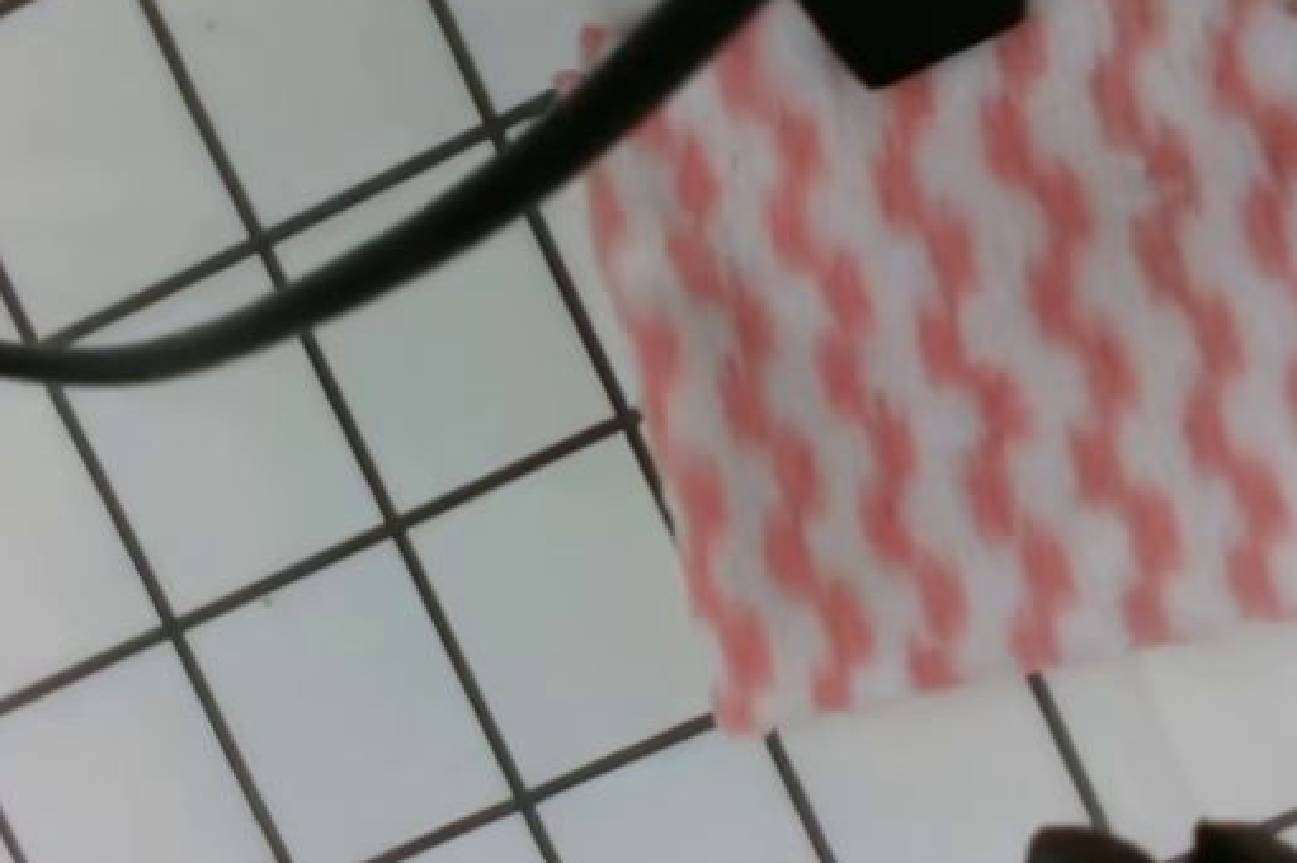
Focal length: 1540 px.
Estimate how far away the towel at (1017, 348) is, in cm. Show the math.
True span: about 9.2 cm
Edges: (957, 56), (1081, 657)
Apparent span = sqrt((1081 - 957)^2 + (657 - 56)^2) = 614 px
Distance from the camera = focal length * true span / apparent span = 1540 * 9.2 / 614 = 23.1 cm
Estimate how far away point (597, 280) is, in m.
0.240
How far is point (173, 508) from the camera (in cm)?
24.8
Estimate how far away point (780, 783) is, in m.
0.246
